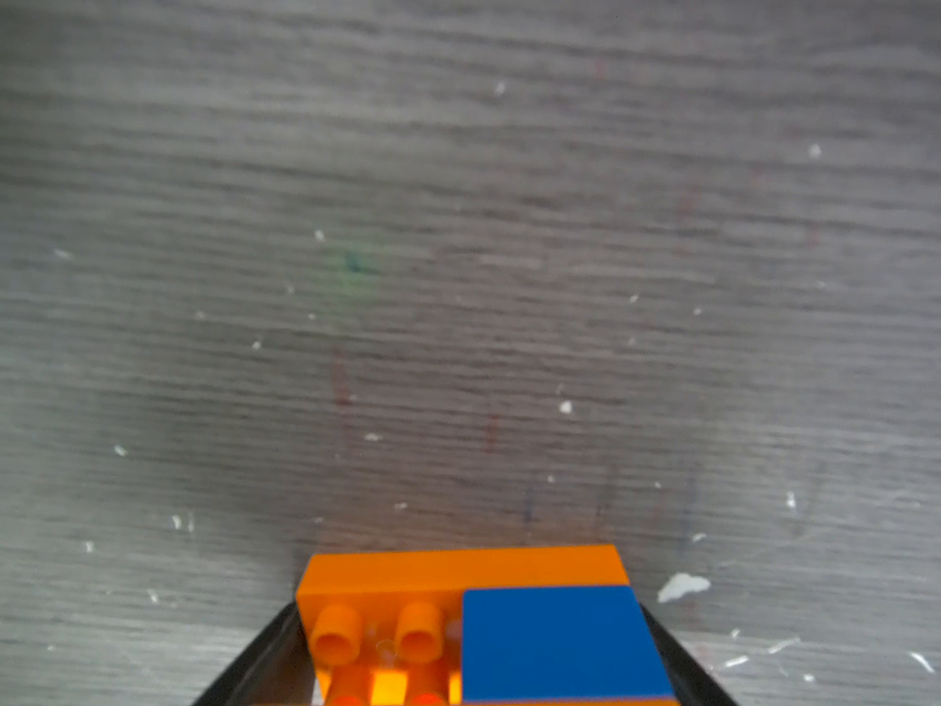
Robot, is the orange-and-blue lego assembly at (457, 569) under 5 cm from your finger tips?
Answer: yes
